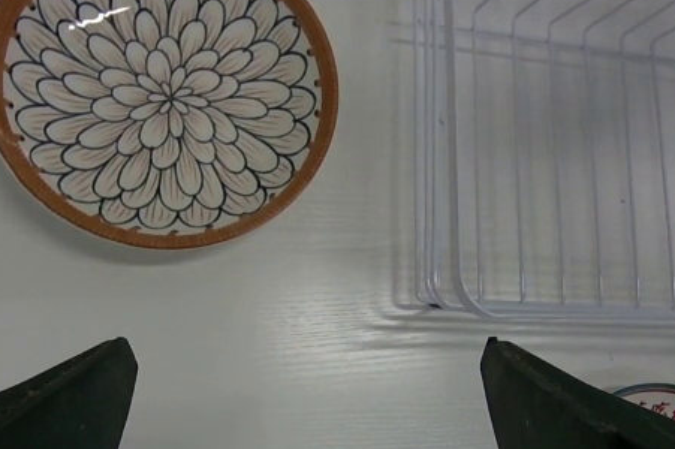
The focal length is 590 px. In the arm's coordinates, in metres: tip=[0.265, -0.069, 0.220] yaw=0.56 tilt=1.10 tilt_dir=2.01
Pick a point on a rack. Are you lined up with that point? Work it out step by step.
Rack: pixel (596, 127)
Going straight down, the gripper lands at: (238, 383)
Offset right in the picture ≈ 0.263 m
Offset up in the picture ≈ 0.190 m
Picture right, in the arm's axes = (cos(yaw), sin(yaw)) = (cos(0.56), sin(0.56)) = (0.847, 0.531)
Picture up, in the arm's axes = (-sin(yaw), cos(yaw)) = (-0.531, 0.847)
Move = offset right × picture right + offset up × picture up = 0.263 × (0.847, 0.531) + 0.190 × (-0.531, 0.847) = (0.122, 0.301) m
New position = tip + move = (0.265, -0.069) + (0.122, 0.301) = (0.387, 0.232) m
Distance to move = √(0.122² + 0.301²) = 0.325 m
Lined up (within 0.02 m)? 0.325 ≥ 0.02, so no
